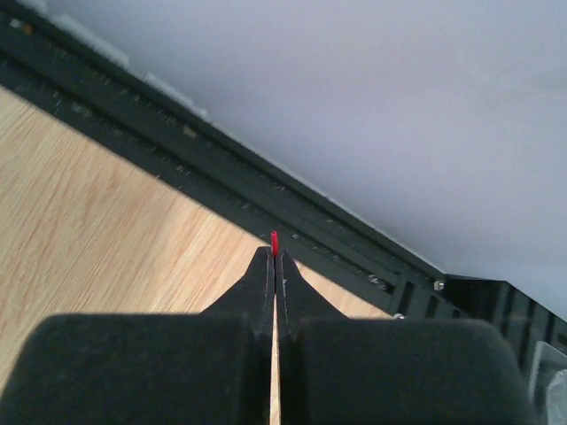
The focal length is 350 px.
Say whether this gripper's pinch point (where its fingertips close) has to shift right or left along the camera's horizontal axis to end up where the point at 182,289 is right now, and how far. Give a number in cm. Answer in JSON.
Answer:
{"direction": "left", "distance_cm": 5.8}

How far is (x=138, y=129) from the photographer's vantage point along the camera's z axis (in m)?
0.237

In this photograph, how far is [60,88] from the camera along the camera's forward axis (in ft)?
0.735

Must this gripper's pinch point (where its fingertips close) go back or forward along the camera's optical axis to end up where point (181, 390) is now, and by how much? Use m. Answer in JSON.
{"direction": "back", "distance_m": 0.116}

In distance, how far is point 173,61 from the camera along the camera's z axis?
0.722ft

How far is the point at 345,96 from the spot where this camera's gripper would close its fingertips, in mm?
96

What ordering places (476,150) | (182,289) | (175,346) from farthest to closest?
(182,289) → (476,150) → (175,346)

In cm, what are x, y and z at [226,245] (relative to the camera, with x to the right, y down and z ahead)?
(-3.9, 2.0, 22.9)

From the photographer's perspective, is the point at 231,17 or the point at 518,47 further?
the point at 231,17

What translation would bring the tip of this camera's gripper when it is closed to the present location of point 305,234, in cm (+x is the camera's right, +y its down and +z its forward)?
(2.1, -0.3, 12.1)

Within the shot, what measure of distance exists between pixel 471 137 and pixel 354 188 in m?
0.105

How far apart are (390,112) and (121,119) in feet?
0.573

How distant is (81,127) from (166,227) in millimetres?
88

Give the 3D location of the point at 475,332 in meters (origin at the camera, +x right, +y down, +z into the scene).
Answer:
(0.018, 0.011, 0.033)

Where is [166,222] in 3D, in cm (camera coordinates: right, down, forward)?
(-7.4, 0.5, 21.7)

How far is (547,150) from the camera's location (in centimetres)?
16.2

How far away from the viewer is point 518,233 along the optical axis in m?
0.235

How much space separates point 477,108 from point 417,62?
36 millimetres

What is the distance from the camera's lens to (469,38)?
0.130 metres

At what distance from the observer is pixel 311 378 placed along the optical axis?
0.030 meters

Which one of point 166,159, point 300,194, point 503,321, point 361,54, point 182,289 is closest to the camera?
point 361,54

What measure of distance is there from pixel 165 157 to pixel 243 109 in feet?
0.210

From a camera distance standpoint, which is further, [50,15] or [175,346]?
[50,15]

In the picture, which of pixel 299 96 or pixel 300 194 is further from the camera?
pixel 300 194

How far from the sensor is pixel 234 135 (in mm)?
263

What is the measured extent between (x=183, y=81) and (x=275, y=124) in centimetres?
6.9

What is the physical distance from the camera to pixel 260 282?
102 mm
